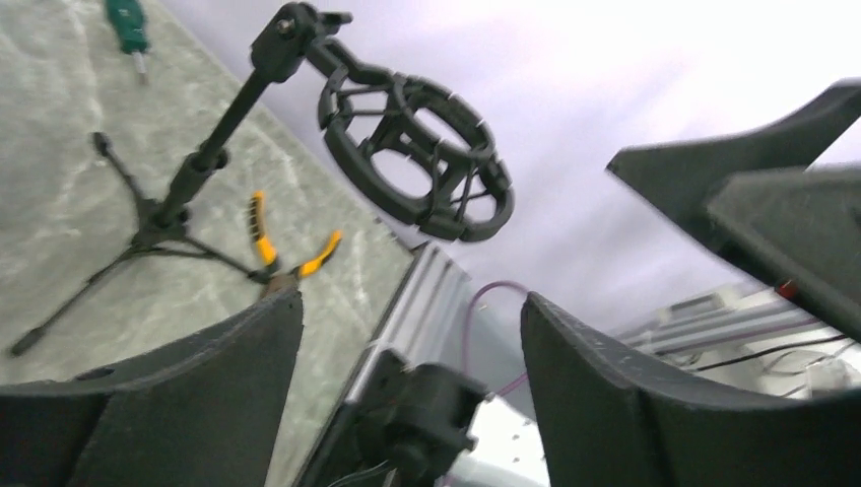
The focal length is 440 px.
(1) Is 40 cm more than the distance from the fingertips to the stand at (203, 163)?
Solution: Yes.
